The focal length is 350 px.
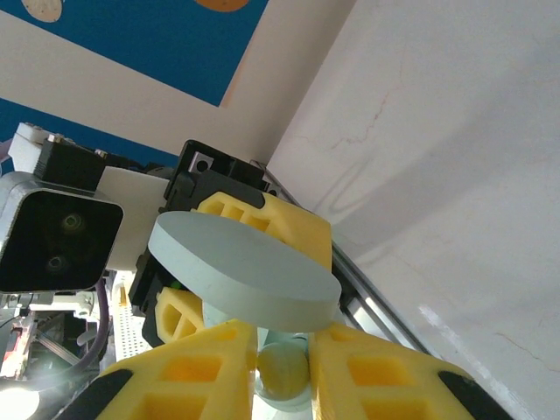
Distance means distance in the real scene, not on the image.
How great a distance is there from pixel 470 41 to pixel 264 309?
49.9 cm

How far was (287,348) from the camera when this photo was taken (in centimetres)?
8.4

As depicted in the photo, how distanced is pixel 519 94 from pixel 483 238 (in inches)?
6.50

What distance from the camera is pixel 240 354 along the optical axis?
0.069 meters

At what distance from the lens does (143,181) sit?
165mm

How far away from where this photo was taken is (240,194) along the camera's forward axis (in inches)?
5.63

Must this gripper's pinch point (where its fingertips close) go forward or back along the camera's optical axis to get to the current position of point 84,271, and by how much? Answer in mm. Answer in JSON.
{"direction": "forward", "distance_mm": 42}

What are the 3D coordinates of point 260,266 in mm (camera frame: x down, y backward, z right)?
(14, -84, -4)

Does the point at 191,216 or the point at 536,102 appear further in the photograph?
the point at 536,102

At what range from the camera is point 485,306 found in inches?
14.10

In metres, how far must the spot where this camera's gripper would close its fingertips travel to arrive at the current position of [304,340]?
0.009

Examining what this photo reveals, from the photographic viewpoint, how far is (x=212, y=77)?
641mm

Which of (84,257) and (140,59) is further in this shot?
(140,59)

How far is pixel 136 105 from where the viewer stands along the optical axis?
0.612 m

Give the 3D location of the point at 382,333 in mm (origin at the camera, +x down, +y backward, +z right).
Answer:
(160, -443, 135)

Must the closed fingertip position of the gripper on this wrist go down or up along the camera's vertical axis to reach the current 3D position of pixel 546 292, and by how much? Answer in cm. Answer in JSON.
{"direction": "down", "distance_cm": 4.4}

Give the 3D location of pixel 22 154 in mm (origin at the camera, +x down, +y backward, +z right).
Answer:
(-23, -143, -108)

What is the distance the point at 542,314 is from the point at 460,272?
0.272ft

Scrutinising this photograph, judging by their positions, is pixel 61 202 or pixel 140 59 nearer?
pixel 61 202

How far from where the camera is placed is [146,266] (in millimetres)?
166

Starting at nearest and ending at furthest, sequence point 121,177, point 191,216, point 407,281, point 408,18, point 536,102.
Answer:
1. point 191,216
2. point 121,177
3. point 536,102
4. point 407,281
5. point 408,18

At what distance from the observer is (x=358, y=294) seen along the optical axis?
0.486 m

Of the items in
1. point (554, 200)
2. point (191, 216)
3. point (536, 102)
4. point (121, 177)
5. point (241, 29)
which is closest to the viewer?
point (191, 216)

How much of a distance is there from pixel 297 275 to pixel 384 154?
17.80 inches

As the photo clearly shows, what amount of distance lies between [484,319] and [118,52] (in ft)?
2.088

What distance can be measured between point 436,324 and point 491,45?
1.113 ft

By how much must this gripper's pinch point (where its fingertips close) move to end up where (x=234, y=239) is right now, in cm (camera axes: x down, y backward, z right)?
(-2.5, -0.5, -1.4)
